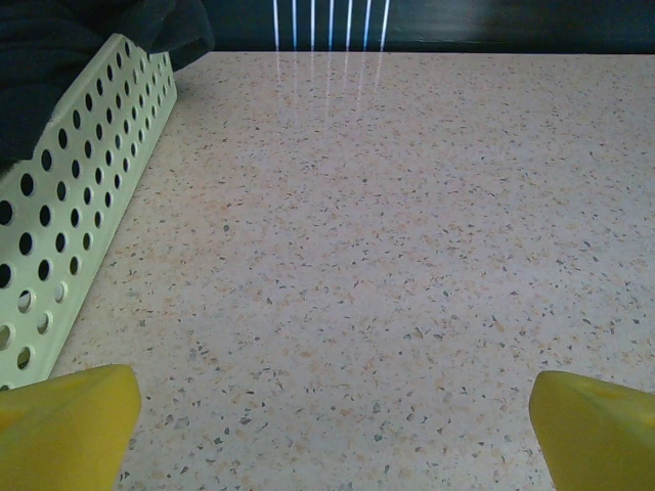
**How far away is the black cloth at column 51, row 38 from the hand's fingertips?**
Roughly 17.7 centimeters.

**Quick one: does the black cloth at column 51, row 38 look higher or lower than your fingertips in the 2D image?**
Higher.

